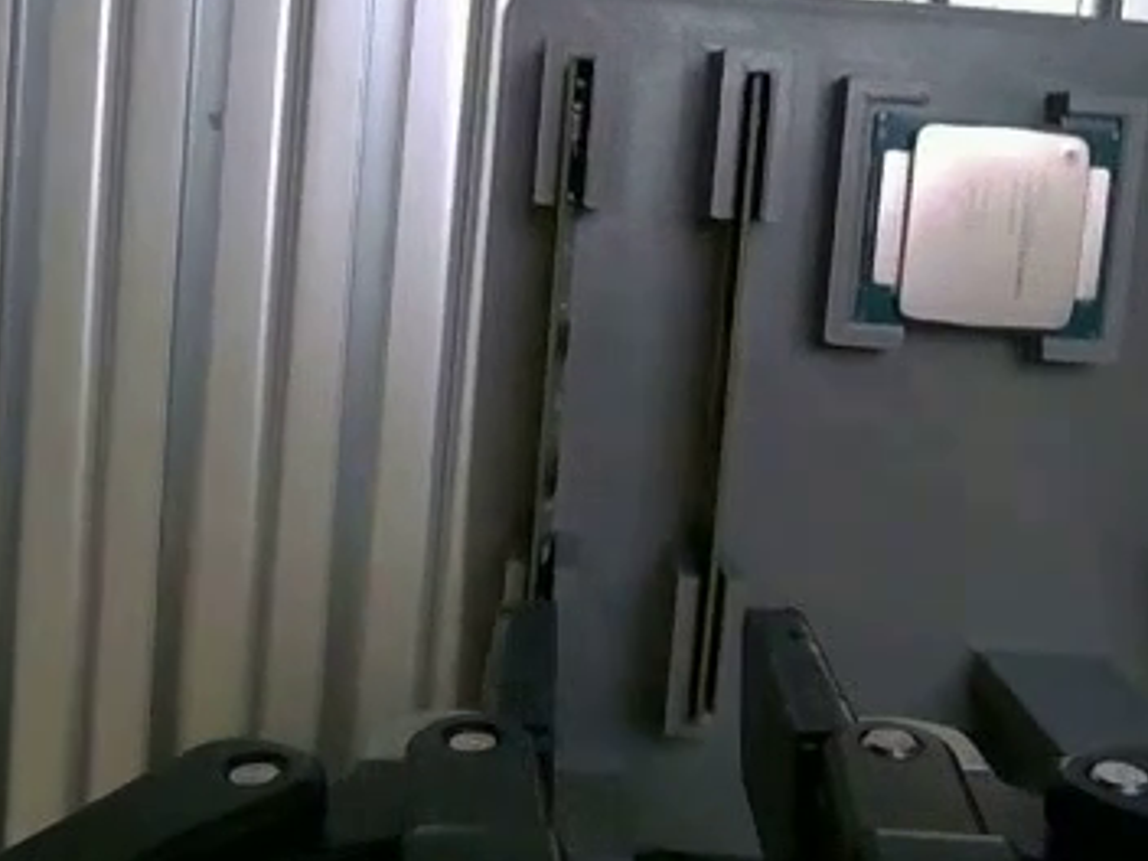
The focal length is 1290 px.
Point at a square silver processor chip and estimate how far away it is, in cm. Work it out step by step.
Location: (993, 226)
Edges: (991, 327), (1006, 129)
Size in pixels = √((1006 − 991)² + (327 − 129)²) = 199 px
Real size ≈ 4.2 cm
Depth = focal length × real size ÷ size in pixels = 1290 × 4.2 ÷ 199 = 27.2 cm
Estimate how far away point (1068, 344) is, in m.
0.28
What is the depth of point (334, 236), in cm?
29.2
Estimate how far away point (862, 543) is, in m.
0.29
